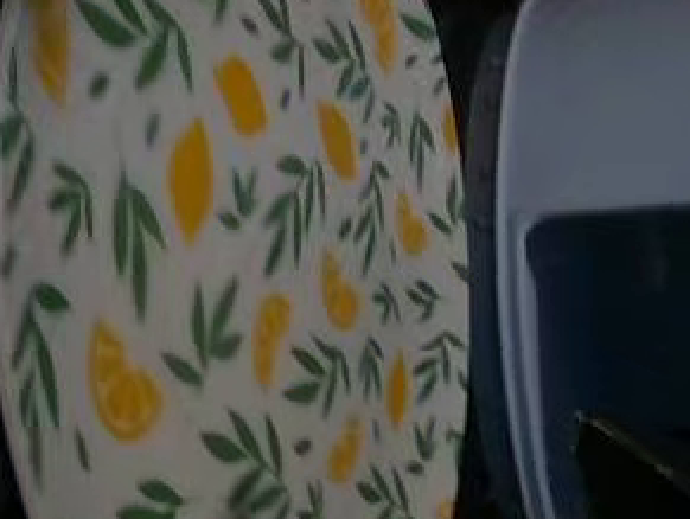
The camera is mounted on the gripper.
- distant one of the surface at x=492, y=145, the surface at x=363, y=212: The surface at x=492, y=145
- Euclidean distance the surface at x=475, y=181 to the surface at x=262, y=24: 5.9 inches
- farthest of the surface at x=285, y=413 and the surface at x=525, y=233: The surface at x=525, y=233
